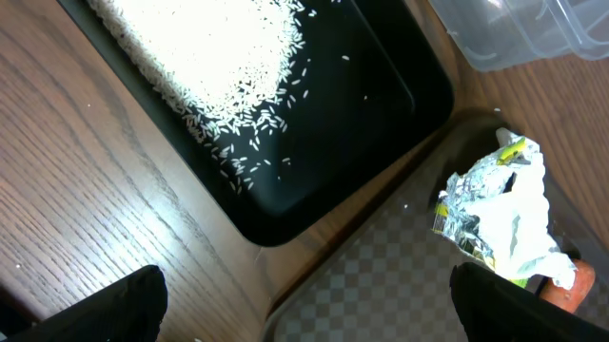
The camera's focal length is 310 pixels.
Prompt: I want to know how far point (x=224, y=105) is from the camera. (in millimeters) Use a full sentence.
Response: Along the camera's viewing axis, point (x=224, y=105) is 234 mm out.

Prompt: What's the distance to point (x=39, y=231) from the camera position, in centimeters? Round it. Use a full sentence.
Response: Looking through the camera, point (x=39, y=231) is about 22 cm away.

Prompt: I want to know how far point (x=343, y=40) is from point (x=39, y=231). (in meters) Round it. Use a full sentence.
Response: Point (x=343, y=40) and point (x=39, y=231) sit about 0.27 m from each other.

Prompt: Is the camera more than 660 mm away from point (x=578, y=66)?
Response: no

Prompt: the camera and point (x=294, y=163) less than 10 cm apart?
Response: no

